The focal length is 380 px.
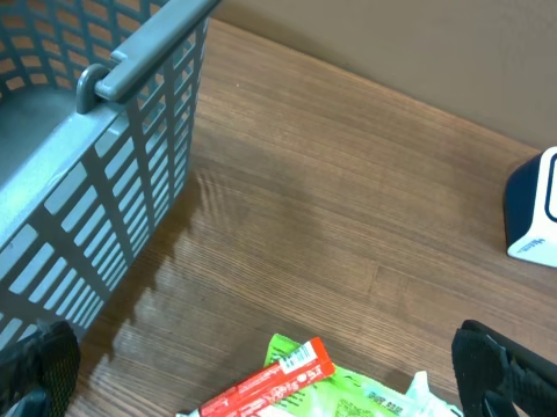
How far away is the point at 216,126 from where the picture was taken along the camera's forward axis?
49.4 centimetres

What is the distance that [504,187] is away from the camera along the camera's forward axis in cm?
52.6

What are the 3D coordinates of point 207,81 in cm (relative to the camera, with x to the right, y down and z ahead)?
(-10.1, -17.9, 52.6)

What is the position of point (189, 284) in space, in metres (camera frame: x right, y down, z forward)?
(-0.094, 0.080, 0.396)

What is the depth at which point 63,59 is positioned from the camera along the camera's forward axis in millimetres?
385

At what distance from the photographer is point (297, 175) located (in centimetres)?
48.1

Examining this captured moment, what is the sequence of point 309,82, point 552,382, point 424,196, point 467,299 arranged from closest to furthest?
point 552,382 < point 467,299 < point 424,196 < point 309,82

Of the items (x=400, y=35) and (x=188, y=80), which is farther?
(x=400, y=35)

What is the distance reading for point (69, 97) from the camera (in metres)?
0.422

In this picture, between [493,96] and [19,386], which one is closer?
[19,386]

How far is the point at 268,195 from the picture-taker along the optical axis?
0.460 metres

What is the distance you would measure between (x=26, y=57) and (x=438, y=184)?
1.684 ft

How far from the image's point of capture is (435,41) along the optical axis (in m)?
0.494

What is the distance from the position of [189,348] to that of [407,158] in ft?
1.215

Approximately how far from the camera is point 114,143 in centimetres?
20.3

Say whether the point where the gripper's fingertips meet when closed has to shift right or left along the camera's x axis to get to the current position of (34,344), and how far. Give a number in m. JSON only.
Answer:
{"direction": "left", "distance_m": 0.048}

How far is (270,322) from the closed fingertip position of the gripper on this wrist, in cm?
30.9

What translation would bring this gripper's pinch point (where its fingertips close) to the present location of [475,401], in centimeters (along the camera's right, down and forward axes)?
(4.9, 1.1, -0.8)

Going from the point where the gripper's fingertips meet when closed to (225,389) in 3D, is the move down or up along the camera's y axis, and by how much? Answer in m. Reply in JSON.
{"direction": "down", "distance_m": 0.139}

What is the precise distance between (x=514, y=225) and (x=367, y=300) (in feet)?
0.706

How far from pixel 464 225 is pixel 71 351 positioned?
0.492m

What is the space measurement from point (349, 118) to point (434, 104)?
14.4 centimetres

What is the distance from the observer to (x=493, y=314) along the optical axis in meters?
0.438

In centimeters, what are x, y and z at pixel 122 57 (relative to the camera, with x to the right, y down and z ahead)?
(-7.0, -6.7, 16.5)

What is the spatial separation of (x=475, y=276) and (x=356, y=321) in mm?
164

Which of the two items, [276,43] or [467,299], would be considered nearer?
[467,299]

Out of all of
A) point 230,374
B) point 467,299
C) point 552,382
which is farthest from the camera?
point 467,299
